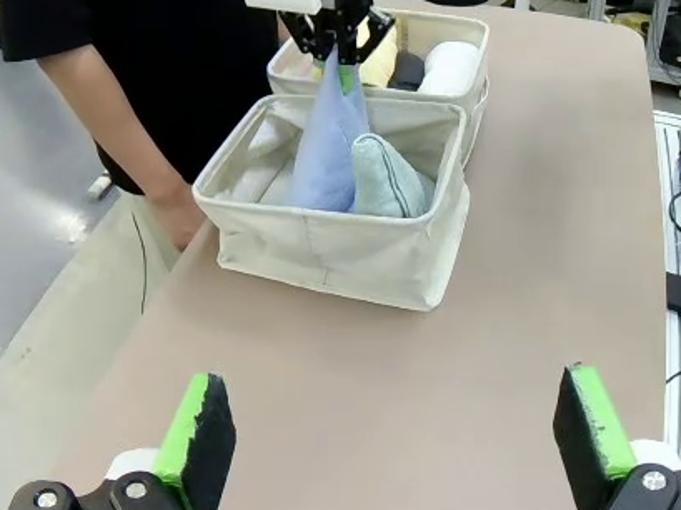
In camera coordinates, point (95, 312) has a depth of 73.3 in.
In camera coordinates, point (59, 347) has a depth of 69.8 in.
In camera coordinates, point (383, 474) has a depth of 21.6 in.
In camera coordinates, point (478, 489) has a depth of 20.8 in.
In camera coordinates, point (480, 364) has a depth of 24.3 in.
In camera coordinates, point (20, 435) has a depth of 61.4 in.
